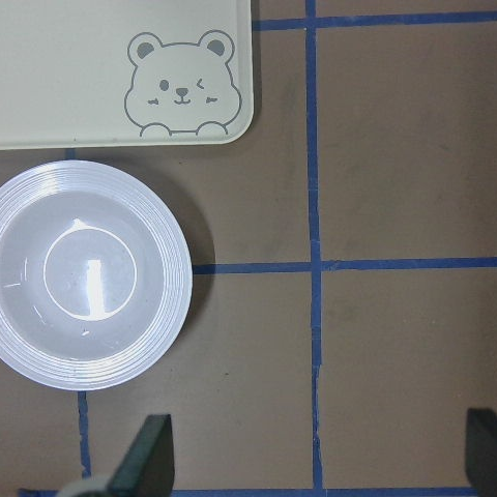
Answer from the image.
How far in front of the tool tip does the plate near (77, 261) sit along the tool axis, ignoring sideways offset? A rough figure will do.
0.33 m

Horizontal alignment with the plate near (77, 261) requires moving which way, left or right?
left

